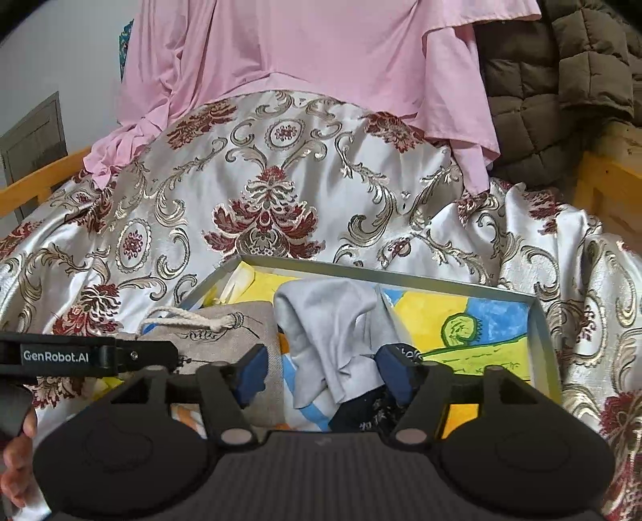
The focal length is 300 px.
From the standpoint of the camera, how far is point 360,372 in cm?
17.6

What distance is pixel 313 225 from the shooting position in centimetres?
39.1

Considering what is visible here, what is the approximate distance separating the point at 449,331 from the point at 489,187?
30.2cm

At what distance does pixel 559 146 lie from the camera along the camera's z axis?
1.129 feet

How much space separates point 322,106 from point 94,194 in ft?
1.59

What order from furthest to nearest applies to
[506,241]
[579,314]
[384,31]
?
[384,31] → [506,241] → [579,314]

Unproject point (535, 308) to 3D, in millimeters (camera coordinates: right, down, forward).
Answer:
(205, 29, 235)

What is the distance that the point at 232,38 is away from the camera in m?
0.65

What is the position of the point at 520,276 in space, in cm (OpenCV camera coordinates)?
(22.0, -0.2, 28.2)

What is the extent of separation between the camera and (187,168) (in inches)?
16.33

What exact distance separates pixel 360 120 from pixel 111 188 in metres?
0.50

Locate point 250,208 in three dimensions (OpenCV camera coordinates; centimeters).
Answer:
(-10.4, -9.9, 40.5)

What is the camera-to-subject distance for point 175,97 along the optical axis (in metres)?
0.69

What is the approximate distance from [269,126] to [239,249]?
0.22 metres

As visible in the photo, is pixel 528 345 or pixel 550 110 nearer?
pixel 528 345

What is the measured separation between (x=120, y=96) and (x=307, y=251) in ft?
3.66

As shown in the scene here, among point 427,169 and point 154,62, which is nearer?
point 427,169

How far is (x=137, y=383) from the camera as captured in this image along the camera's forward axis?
74 millimetres

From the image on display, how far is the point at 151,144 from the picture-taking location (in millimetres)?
489

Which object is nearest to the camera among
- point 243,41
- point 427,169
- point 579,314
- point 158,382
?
point 158,382

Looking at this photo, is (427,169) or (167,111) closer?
(427,169)

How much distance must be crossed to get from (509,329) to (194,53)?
1.02 meters

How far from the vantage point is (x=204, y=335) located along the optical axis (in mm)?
211
